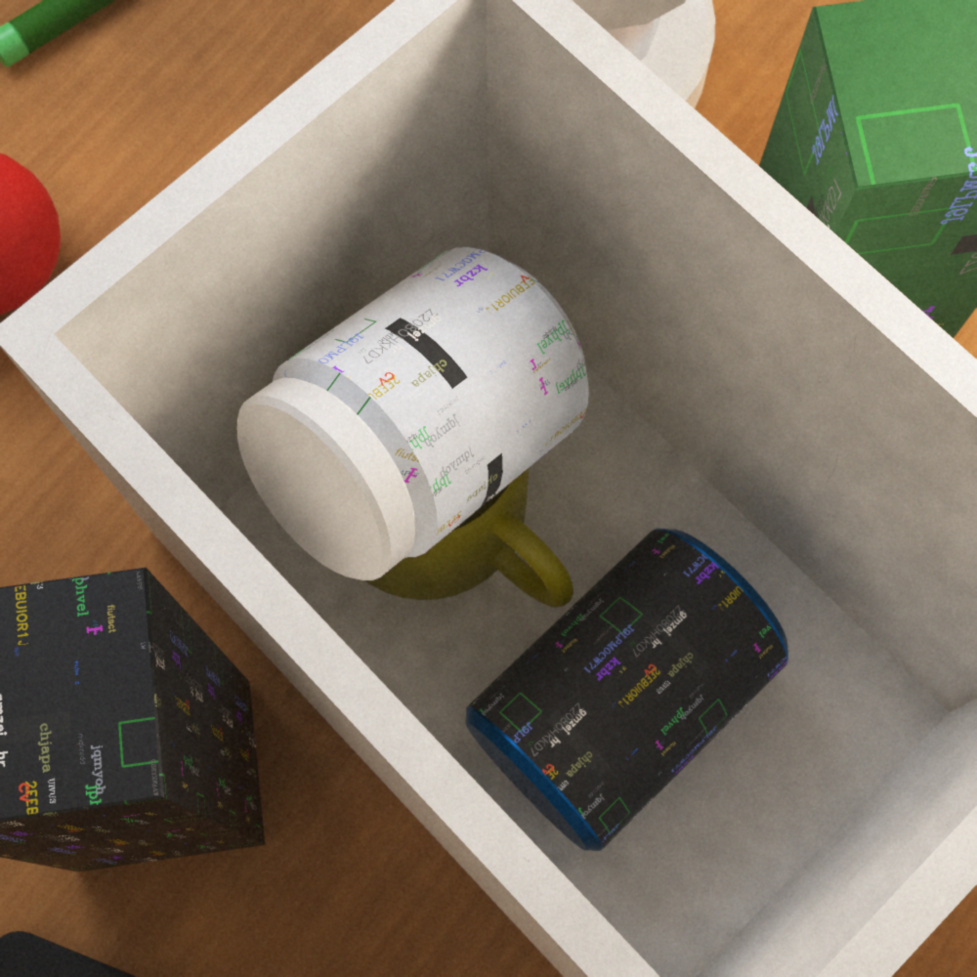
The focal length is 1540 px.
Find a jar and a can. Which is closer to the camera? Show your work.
Jar: at (414, 411), depth ~ 47.9 cm
Can: at (629, 686), depth ~ 55.9 cm
Depths: 47.9 < 55.9
Closer: jar
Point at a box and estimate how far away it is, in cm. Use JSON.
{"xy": [119, 728], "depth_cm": 43.3}
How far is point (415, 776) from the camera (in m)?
0.409
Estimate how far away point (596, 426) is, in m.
0.666
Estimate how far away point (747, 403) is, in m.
0.562
